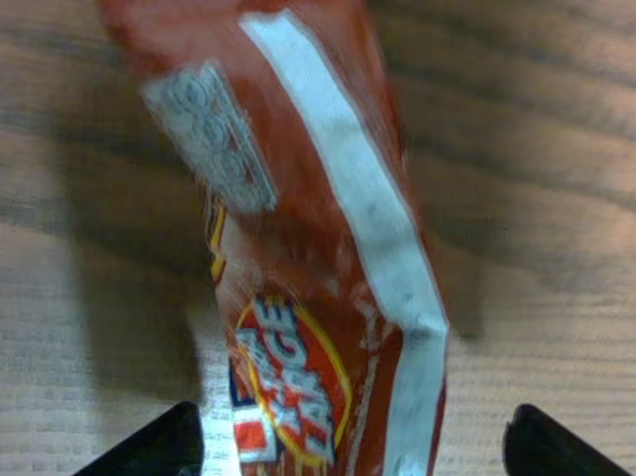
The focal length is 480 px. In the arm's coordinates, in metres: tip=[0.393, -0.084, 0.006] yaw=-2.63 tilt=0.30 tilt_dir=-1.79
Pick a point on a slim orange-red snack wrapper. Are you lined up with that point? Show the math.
Slim orange-red snack wrapper: pixel (342, 451)
Spot straight below the gripper: (347, 433)
Error right in the picture ≈ -0.003 m
Error up in the picture ≈ 0.003 m
Picture right, in the arm's axes = (cos(yaw), sin(yaw)) = (cos(-2.63), sin(-2.63)) = (-0.872, -0.490)
Picture up, in the arm's axes = (-sin(yaw), cos(yaw)) = (0.490, -0.872)
Move = error right * picture right + error up * picture up = -0.003 * (-0.872, -0.490) + 0.003 * (0.490, -0.872) = (0.004, -0.001) m
Goal = tip + move = (0.393, -0.084) + (0.004, -0.001) = (0.397, -0.085) m
Distance to move = sqrt(0.004^2 + (-0.001)^2) = 0.004 m
Lined up (within 0.02 m)? 0.004 < 0.02, so yes
